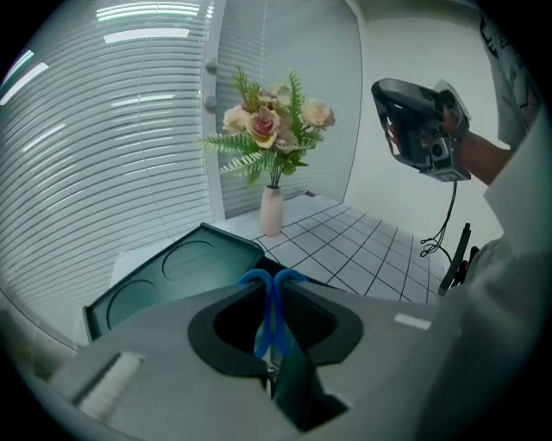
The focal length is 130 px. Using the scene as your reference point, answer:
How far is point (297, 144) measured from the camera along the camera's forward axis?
0.535ft

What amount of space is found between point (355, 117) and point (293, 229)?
1041mm

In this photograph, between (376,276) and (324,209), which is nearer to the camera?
(376,276)

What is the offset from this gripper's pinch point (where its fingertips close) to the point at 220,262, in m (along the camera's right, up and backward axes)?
(-0.084, -0.011, -0.065)

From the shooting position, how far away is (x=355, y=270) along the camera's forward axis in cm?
23.4

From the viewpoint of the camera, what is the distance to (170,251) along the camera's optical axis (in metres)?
0.18

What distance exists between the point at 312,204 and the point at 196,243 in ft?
1.47

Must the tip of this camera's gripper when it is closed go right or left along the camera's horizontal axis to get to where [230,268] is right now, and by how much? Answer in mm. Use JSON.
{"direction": "left", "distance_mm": 66}

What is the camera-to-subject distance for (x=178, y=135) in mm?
240

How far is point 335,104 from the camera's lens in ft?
1.76

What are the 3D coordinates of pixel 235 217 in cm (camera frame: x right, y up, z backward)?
(-12.9, 0.1, -44.1)

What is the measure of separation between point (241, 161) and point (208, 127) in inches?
9.04

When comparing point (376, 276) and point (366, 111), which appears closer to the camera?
point (376, 276)

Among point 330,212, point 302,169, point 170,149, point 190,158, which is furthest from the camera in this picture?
point 302,169

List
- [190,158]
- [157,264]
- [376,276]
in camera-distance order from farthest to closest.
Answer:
[190,158]
[376,276]
[157,264]

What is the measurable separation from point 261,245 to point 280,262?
69 millimetres

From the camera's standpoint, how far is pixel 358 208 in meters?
1.01

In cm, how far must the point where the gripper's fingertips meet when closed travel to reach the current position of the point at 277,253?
17.9

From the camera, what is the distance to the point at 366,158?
2.797ft

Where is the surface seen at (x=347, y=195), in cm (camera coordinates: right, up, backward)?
(66.8, 19.9, -106.9)

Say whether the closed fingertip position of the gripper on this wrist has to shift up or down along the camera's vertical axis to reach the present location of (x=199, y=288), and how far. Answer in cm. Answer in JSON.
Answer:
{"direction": "down", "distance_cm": 3.5}

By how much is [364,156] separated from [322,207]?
796 mm

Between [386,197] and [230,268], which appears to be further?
[386,197]

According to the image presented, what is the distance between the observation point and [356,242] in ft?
1.02

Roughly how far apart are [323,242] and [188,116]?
46.3 cm

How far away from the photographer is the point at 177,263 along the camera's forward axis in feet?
0.54

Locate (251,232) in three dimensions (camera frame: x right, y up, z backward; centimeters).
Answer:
(-6.1, -4.3, -36.0)
